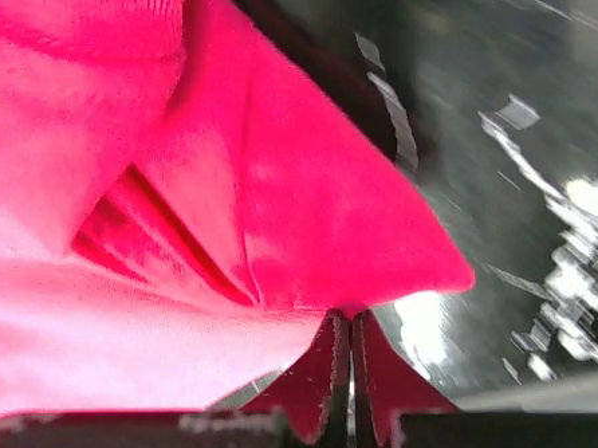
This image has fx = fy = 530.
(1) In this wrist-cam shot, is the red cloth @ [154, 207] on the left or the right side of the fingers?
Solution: It's left for the red cloth @ [154, 207].
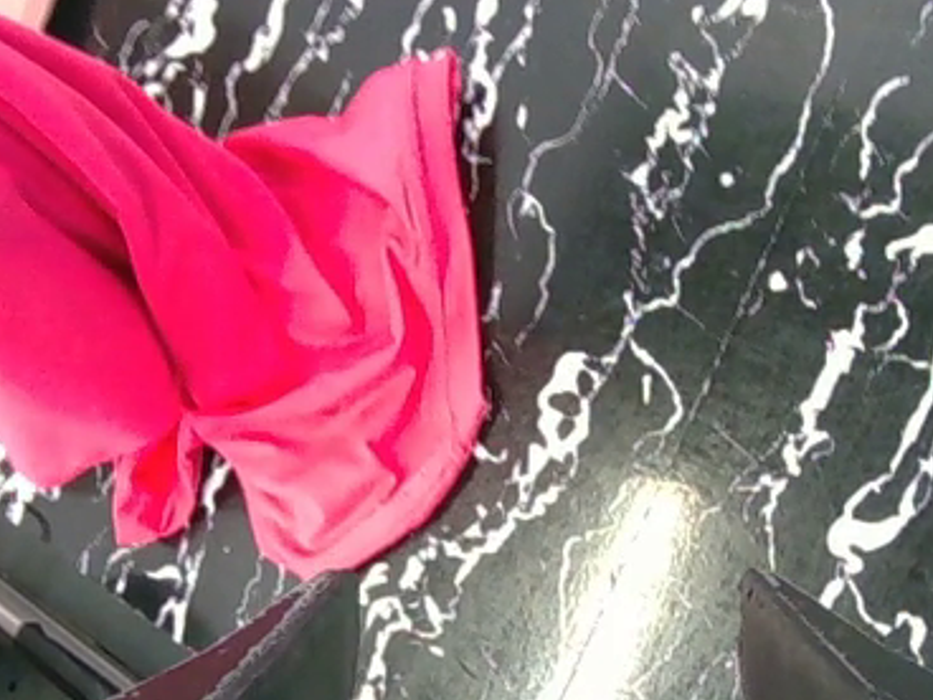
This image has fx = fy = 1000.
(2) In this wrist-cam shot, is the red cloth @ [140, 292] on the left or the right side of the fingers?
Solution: It's left for the red cloth @ [140, 292].
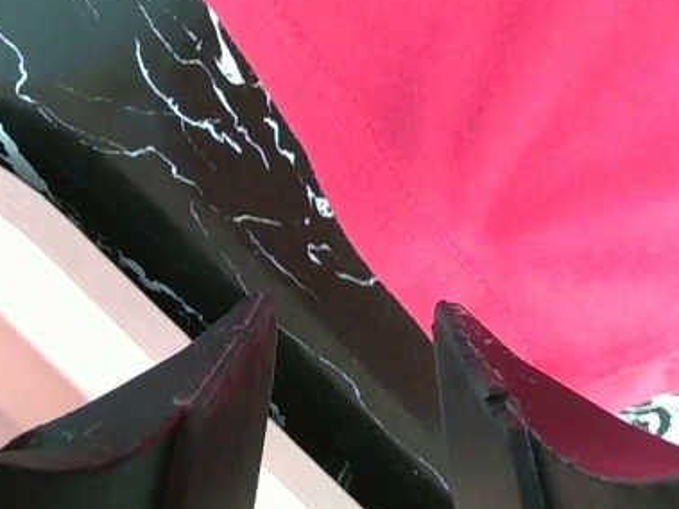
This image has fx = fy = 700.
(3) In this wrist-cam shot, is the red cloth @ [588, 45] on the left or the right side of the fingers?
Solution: It's right for the red cloth @ [588, 45].
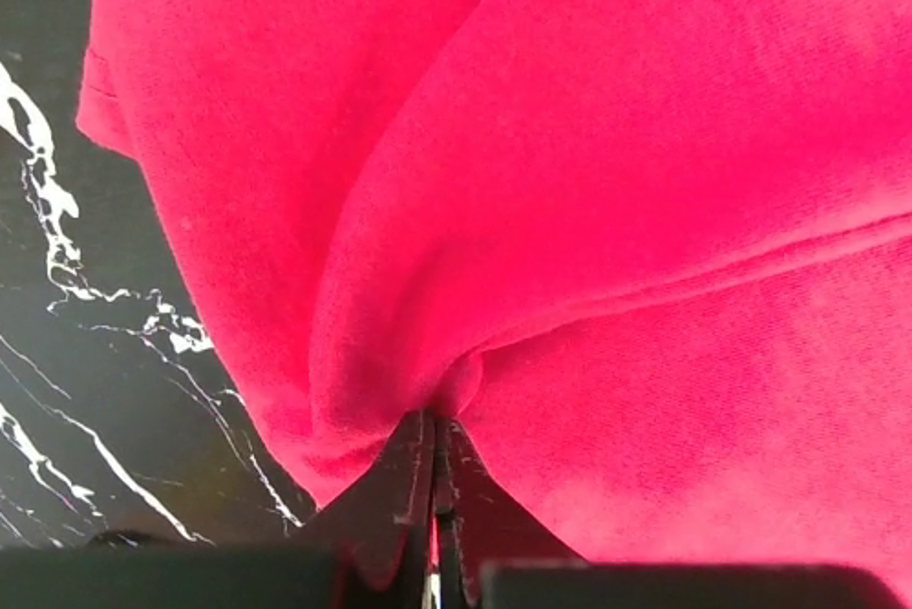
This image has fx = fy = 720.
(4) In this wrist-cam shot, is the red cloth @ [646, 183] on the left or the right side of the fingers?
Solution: It's right for the red cloth @ [646, 183].
